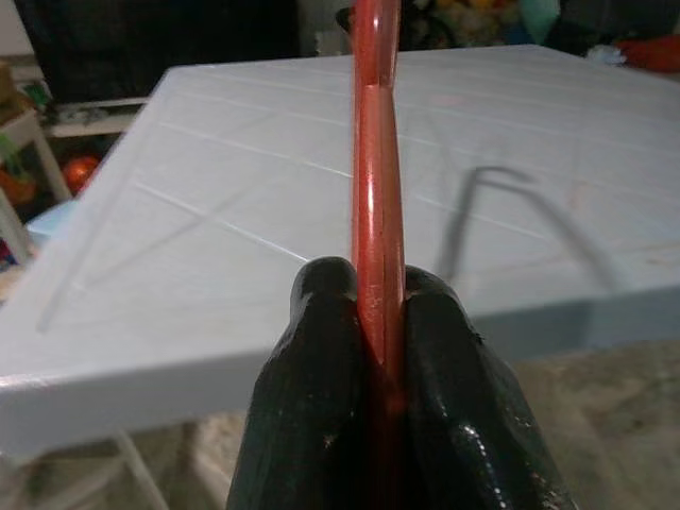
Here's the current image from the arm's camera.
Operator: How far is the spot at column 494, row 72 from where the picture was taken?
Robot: 72.2 cm or so.
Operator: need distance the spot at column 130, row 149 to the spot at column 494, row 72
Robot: Close to 58.5 cm.
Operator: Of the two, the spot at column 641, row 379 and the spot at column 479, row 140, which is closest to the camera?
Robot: The spot at column 479, row 140 is closest.
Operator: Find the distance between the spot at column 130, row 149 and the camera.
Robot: It's roughly 41.3 cm from the lens.
